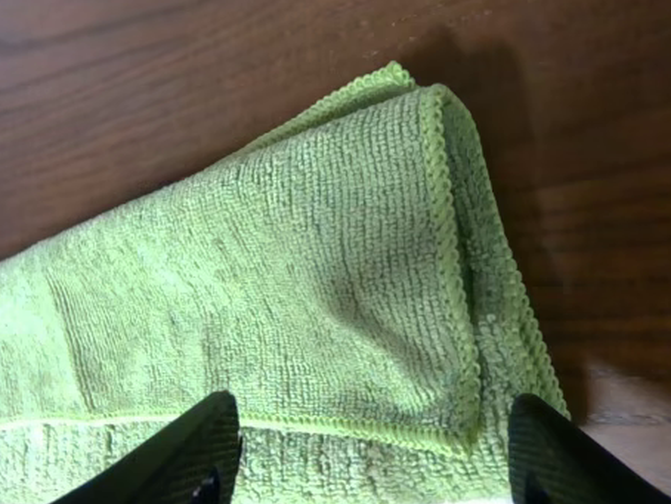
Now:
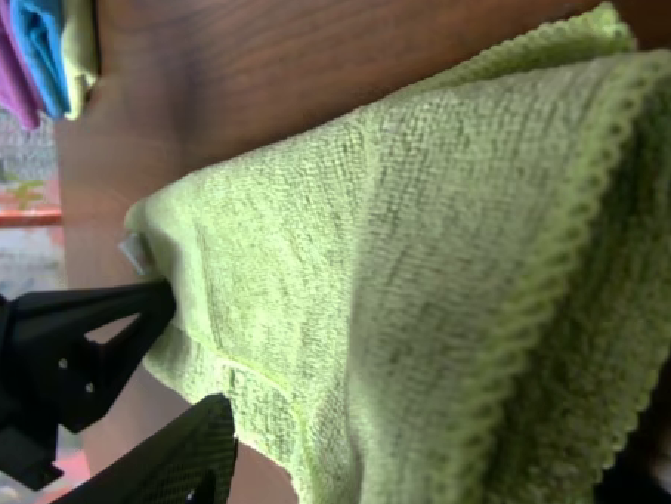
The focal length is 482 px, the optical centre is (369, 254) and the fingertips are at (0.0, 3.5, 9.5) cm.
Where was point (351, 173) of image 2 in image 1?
[225, 204]
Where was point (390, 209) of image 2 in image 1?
[307, 216]
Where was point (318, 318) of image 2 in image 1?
[221, 328]
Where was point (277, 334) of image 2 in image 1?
[164, 368]
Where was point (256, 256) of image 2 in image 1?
[136, 298]
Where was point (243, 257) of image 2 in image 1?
[119, 305]
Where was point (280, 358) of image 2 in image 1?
[172, 388]
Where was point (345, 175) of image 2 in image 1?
[221, 205]
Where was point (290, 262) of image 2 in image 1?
[180, 290]
